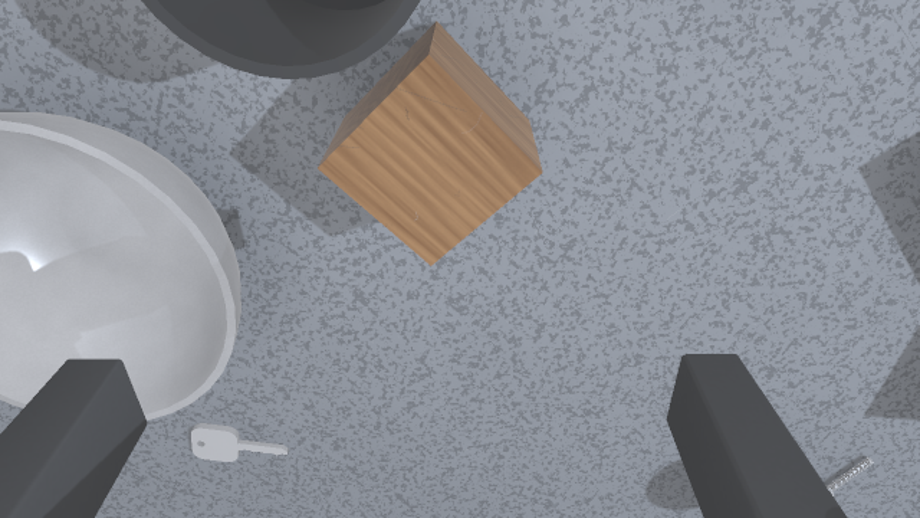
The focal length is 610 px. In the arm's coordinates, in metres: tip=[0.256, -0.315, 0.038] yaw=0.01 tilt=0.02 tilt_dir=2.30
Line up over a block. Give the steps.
Block: at (433, 147)
Spot straight below the gripper: (432, 168)
Error right in the image ~ 0.001 m
Error up in the image ~ 0.006 m
Image right, in the arm's axes = (cos(yaw), sin(yaw)) = (cos(0.01), sin(0.01)) = (1.000, 0.010)
Image up, in the arm's axes = (-sin(yaw), cos(yaw)) = (-0.010, 1.000)
Move = error right * image right + error up * image up = 0.001 * (1.000, 0.010) + 0.006 * (-0.010, 1.000) = (0.001, 0.006) m
Target = tip + move = (0.256, -0.315) + (0.001, 0.006) = (0.257, -0.309) m
Length of the move = sqrt(0.001**2 + 0.006**2) = 0.006 m
Lined up to begin with (within 0.02 m)? 0.006 < 0.02, so yes
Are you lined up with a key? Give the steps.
Key: at (226, 443)
Spot straight below the gripper: (432, 168)
Error right in the image ~ -0.113 m
Error up in the image ~ -0.171 m
Image right, in the arm's axes = (cos(yaw), sin(yaw)) = (cos(0.01), sin(0.01)) = (1.000, 0.010)
Image up, in the arm's axes = (-sin(yaw), cos(yaw)) = (-0.010, 1.000)
Move = error right * image right + error up * image up = -0.113 * (1.000, 0.010) + (-0.171) * (-0.010, 1.000) = (-0.111, -0.172) m
Target = tip + move = (0.256, -0.315) + (-0.111, -0.172) = (0.145, -0.487) m
Length of the move = sqrt((-0.111)**2 + (-0.172)**2) = 0.205 m
Lined up (within 0.02 m)? 0.205 >= 0.02, so no
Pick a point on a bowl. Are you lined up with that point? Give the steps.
Bowl: at (109, 264)
Spot straight below the gripper: (432, 168)
Error right in the image ~ -0.139 m
Error up in the image ~ -0.062 m
Image right, in the arm's axes = (cos(yaw), sin(yaw)) = (cos(0.01), sin(0.01)) = (1.000, 0.010)
Image up, in the arm's axes = (-sin(yaw), cos(yaw)) = (-0.010, 1.000)
Move = error right * image right + error up * image up = -0.139 * (1.000, 0.010) + (-0.062) * (-0.010, 1.000) = (-0.138, -0.063) m
Target = tip + move = (0.256, -0.315) + (-0.138, -0.063) = (0.118, -0.378) m
Length of the move = sqrt((-0.138)**2 + (-0.063)**2) = 0.152 m
Lined up (within 0.02 m)? 0.152 >= 0.02, so no
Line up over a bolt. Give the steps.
Bolt: at (850, 475)
Spot straight below the gripper: (432, 168)
Error right in the image ~ 0.210 m
Error up in the image ~ -0.192 m
Image right, in the arm's axes = (cos(yaw), sin(yaw)) = (cos(0.01), sin(0.01)) = (1.000, 0.010)
Image up, in the arm's axes = (-sin(yaw), cos(yaw)) = (-0.010, 1.000)
Move = error right * image right + error up * image up = 0.210 * (1.000, 0.010) + (-0.192) * (-0.010, 1.000) = (0.212, -0.190) m
Target = tip + move = (0.256, -0.315) + (0.212, -0.190) = (0.468, -0.505) m
Length of the move = sqrt(0.212**2 + (-0.190)**2) = 0.285 m
Lined up to begin with (within 0.02 m)? 0.285 >= 0.02, so no
